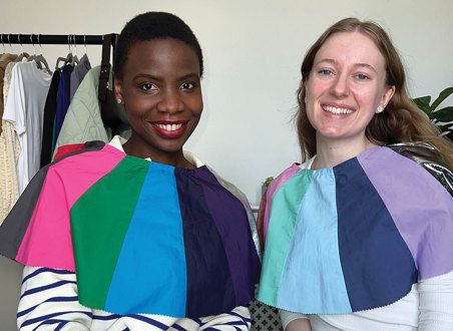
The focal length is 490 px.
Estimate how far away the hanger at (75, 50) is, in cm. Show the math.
Edges: (75, 34), (76, 65)
Real size ≈ 14.1 cm
Apparent size = sqrt((76 - 75)^2 + (65 - 34)^2) = 31 px
Distance = focal length * real size / apparent size = 490 * 14.1 / 31 = 222.9 cm
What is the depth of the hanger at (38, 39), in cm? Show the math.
Edges: (37, 34), (41, 69)
Real size ≈ 16.9 cm
Apparent size = sqrt((41 - 37)^2 + (69 - 34)^2) = 35 px
Distance = focal length * real size / apparent size = 490 * 16.9 / 35 = 236.6 cm
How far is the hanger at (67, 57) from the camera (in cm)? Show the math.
Edges: (63, 35), (57, 69)
Real size ≈ 15.8 cm
Apparent size = sqrt((63 - 57)^2 + (69 - 35)^2) = 35 px
Distance = focal length * real size / apparent size = 490 * 15.8 / 35 = 221.2 cm
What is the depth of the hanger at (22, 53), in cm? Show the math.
Edges: (20, 33), (22, 59)
Real size ≈ 12.3 cm
Apparent size = sqrt((22 - 20)^2 + (59 - 33)^2) = 26 px
Distance = focal length * real size / apparent size = 490 * 12.3 / 26 = 231.8 cm
